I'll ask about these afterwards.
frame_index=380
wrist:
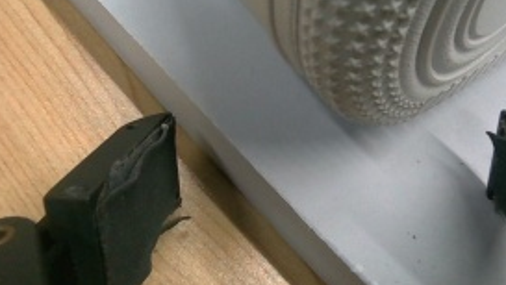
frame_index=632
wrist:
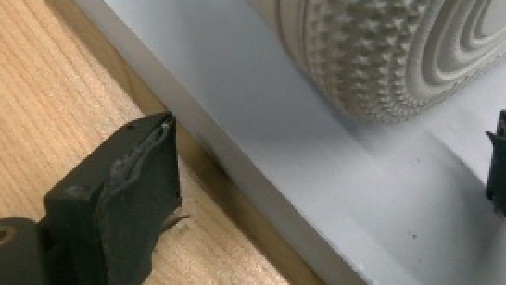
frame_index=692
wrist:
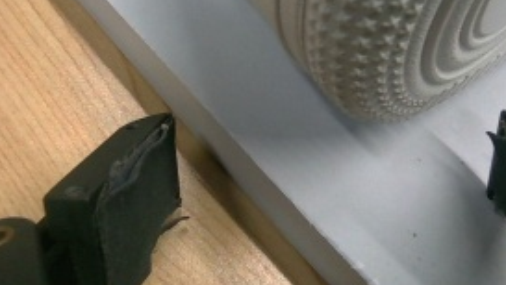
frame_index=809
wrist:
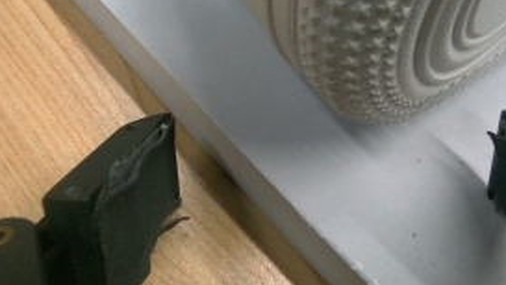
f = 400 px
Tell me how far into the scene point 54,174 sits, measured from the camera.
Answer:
around 11.1 centimeters
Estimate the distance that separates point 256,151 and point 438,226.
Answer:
around 4.7 centimeters
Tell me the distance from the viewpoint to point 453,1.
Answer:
around 5.8 centimeters
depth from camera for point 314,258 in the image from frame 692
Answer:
around 9.9 centimeters
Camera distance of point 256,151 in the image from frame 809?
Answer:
around 9.8 centimeters
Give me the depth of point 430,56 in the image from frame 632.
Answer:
around 6.6 centimeters
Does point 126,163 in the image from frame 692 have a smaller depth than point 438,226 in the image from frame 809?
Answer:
yes
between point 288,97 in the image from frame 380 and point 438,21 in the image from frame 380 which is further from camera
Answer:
point 288,97 in the image from frame 380
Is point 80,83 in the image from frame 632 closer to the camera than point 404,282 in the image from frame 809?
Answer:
no
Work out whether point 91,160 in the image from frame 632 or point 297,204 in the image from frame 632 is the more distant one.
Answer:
point 297,204 in the image from frame 632
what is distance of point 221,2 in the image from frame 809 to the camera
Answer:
around 12.0 centimeters
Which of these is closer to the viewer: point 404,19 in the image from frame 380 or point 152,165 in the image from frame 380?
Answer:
point 404,19 in the image from frame 380
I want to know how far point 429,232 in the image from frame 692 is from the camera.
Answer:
around 9.3 centimeters
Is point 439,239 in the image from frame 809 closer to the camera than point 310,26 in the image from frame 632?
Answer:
no
